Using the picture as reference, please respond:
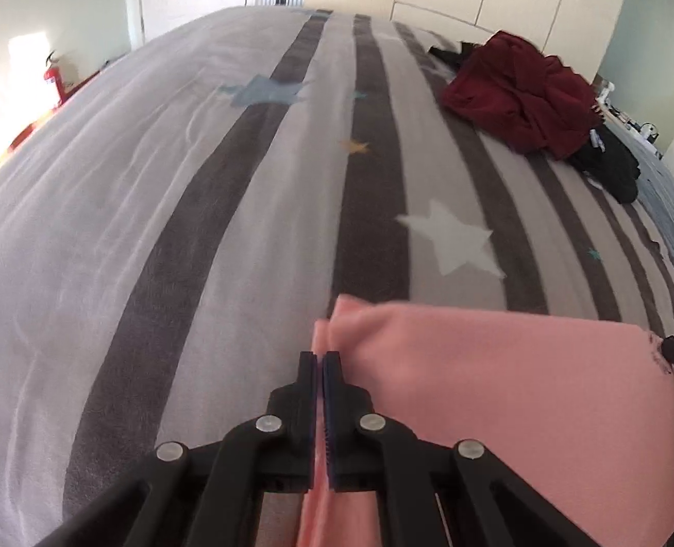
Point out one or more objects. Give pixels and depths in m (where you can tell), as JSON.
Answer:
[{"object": "red fire extinguisher", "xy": [51, 76]}, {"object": "pink T-shirt", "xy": [505, 393], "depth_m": 0.125}, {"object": "striped bed", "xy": [169, 226], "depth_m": 0.166}]

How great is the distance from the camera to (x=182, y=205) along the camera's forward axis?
176 mm

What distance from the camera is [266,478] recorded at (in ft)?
0.201

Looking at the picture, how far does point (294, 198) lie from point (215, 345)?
0.100 meters

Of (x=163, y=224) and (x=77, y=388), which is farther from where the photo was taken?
(x=163, y=224)

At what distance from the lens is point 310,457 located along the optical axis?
0.067 meters

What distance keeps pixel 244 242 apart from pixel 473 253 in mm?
137

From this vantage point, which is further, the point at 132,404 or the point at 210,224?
the point at 210,224

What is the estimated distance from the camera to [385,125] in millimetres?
264

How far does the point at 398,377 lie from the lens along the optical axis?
0.120 meters

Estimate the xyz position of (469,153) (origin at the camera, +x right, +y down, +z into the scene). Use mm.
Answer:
(128, -115, 268)

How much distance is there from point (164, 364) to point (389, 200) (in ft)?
0.527

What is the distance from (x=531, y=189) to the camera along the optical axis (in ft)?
0.844

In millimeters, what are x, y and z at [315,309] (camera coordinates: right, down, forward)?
(-10, 17, 146)

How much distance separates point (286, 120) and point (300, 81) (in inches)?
4.05

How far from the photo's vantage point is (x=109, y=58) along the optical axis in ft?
4.440

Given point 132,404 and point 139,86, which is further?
point 139,86

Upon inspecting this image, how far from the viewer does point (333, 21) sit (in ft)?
1.798
